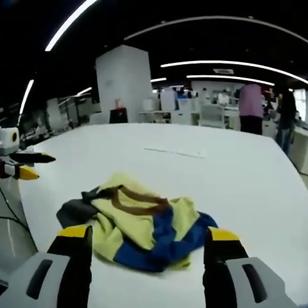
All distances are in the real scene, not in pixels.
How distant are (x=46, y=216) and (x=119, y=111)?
281.9 cm

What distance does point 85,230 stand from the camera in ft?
0.261

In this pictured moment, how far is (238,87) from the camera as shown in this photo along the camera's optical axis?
4.714 m

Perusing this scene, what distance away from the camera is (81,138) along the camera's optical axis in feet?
3.467

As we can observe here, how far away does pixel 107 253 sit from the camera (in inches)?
6.59

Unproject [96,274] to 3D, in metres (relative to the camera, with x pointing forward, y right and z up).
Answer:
(0.138, -0.090, -0.190)

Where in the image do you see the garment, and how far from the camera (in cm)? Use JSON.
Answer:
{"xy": [138, 228], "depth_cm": 21.3}

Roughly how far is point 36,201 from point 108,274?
0.356 meters

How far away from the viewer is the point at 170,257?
0.152 metres

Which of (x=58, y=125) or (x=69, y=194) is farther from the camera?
(x=58, y=125)

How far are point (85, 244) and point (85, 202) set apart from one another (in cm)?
26.1

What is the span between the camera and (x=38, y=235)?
0.619 feet

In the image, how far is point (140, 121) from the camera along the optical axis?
3.252 metres

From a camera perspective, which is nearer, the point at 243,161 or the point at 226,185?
the point at 226,185

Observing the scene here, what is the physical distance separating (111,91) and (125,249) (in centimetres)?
341.0

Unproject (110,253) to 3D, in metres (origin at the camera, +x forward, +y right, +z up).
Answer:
(0.168, -0.069, -0.160)

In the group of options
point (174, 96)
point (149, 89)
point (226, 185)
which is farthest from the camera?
point (149, 89)

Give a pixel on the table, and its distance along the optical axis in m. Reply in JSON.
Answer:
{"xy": [241, 180], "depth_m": 0.352}

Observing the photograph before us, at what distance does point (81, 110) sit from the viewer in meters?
4.786
